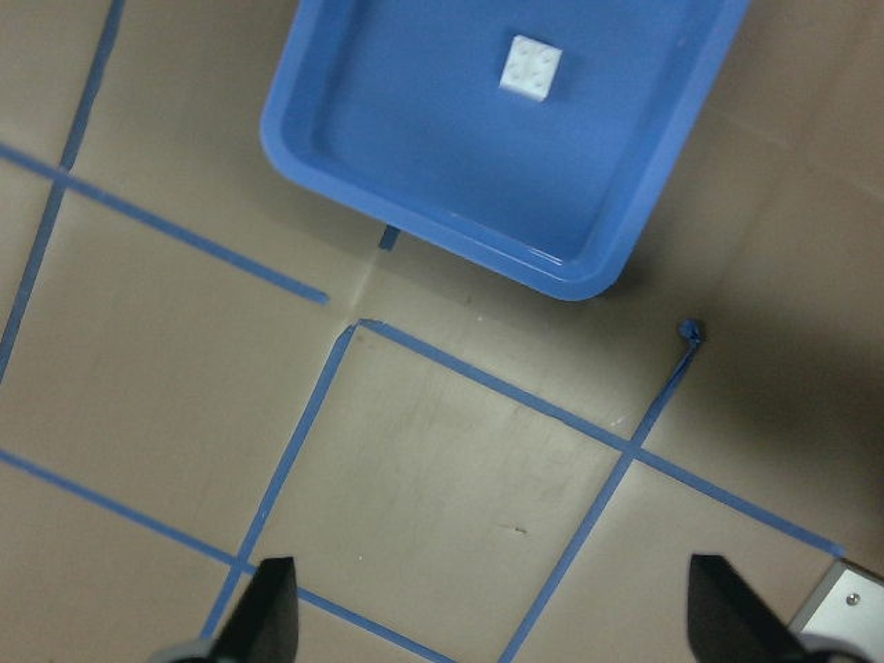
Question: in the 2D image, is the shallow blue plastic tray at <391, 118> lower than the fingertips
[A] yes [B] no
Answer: B

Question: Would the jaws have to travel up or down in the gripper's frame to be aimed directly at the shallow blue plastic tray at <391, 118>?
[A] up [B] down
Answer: A

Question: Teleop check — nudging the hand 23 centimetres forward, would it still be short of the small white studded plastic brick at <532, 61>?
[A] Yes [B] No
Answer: A

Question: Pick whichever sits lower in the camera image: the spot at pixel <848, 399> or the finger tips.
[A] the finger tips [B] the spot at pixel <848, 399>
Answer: A

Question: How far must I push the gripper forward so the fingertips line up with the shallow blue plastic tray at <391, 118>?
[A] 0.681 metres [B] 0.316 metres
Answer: B

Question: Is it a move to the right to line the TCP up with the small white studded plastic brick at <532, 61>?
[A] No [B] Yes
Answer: B

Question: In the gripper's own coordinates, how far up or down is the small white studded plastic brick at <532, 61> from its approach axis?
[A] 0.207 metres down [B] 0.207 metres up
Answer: B

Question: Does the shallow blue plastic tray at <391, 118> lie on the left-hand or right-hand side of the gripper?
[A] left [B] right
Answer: A

